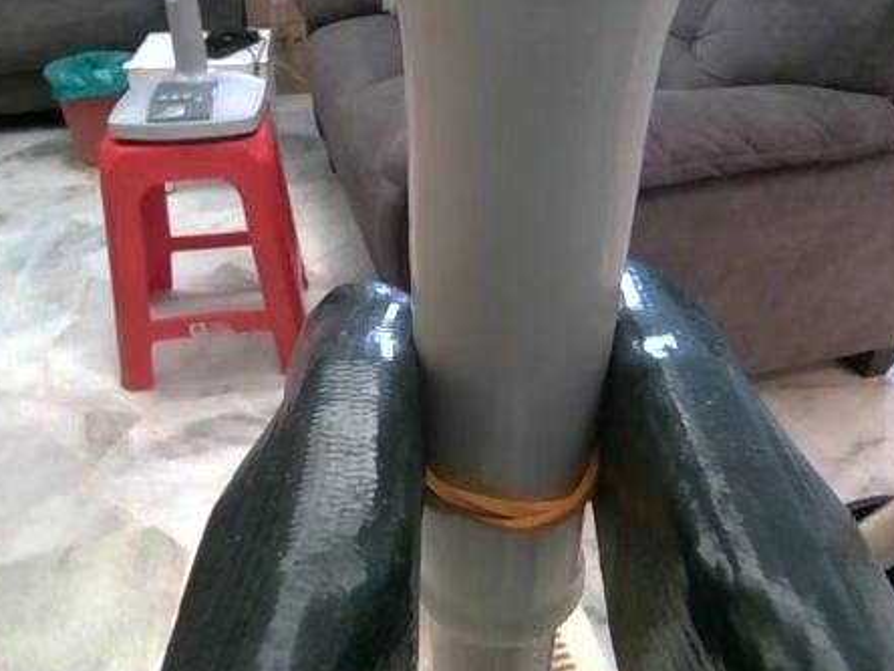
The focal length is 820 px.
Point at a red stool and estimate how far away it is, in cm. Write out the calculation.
Position in the image: (139, 240)
Edge pixels: (112, 266), (295, 237)
Span in the image = sqrt((295 - 112)^2 + (266 - 237)^2) = 185 px
True span ≈ 28.1 cm
Distance from the camera = focal length * true span / span in the image = 820 * 28.1 / 185 = 124.6 cm
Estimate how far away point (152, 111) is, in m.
1.195
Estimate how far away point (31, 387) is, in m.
1.367
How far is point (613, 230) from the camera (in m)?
0.074
